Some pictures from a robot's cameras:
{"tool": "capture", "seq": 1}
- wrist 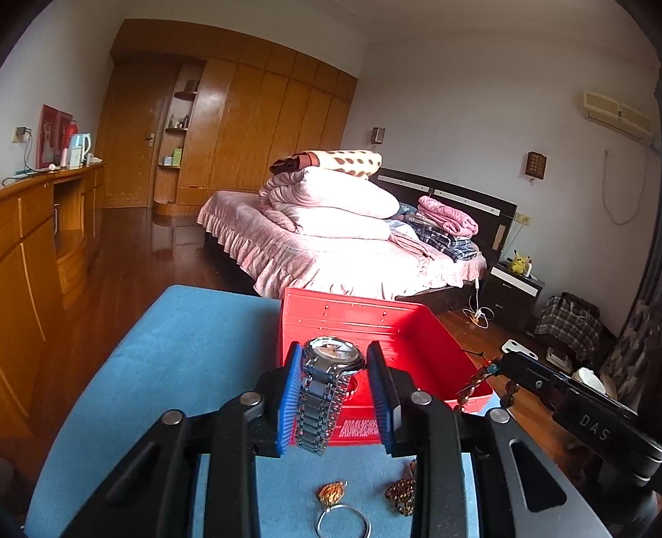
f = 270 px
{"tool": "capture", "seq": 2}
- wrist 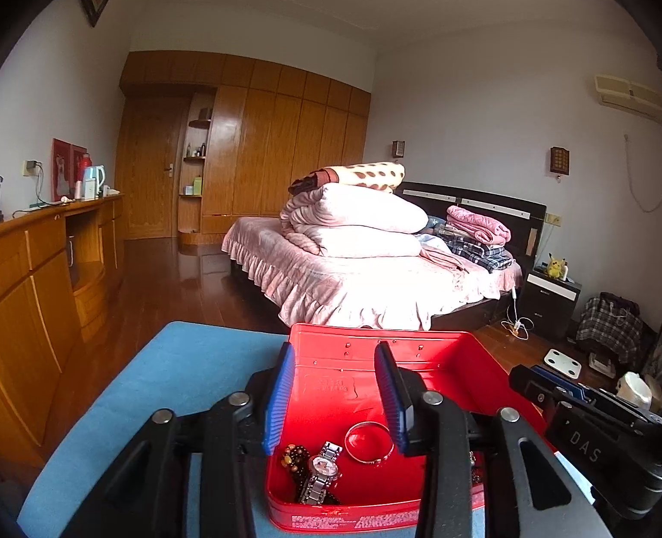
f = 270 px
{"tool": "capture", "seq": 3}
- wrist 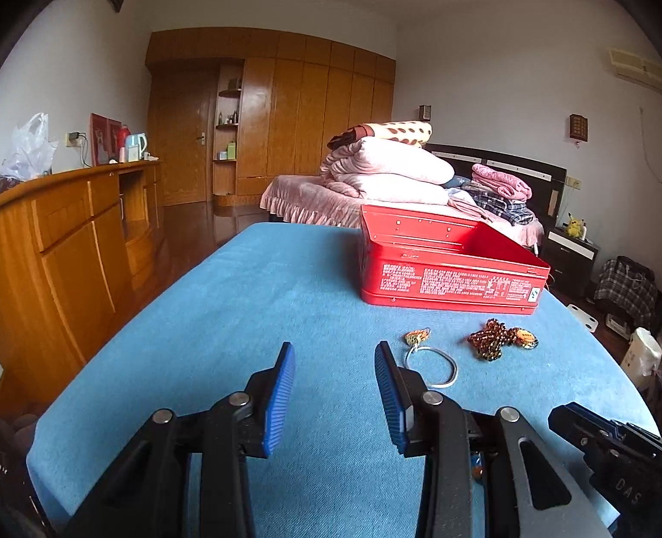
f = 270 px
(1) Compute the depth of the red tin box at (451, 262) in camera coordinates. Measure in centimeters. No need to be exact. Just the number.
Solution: 26
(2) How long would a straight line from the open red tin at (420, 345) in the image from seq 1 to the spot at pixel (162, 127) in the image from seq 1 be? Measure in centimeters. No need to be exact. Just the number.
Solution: 383
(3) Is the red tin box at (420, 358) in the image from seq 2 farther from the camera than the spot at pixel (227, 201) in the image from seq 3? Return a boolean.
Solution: False
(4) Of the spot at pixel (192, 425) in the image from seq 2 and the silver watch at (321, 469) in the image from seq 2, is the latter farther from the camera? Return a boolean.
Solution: True
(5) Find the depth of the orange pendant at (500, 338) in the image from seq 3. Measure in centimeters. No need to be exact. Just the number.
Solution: 21
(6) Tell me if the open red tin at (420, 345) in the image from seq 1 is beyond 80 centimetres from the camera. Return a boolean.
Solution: False
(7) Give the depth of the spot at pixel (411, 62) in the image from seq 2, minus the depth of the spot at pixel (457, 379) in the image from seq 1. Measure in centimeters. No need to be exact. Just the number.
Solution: 251
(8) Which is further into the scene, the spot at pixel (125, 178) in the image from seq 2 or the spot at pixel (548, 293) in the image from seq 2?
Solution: spot at pixel (125, 178) in the image from seq 2
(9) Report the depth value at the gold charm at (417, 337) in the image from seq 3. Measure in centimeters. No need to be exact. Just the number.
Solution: 22
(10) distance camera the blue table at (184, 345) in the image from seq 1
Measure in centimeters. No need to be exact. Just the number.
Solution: 31
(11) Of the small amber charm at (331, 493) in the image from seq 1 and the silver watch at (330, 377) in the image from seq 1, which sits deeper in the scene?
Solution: small amber charm
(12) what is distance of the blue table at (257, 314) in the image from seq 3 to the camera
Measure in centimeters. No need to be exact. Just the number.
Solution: 25
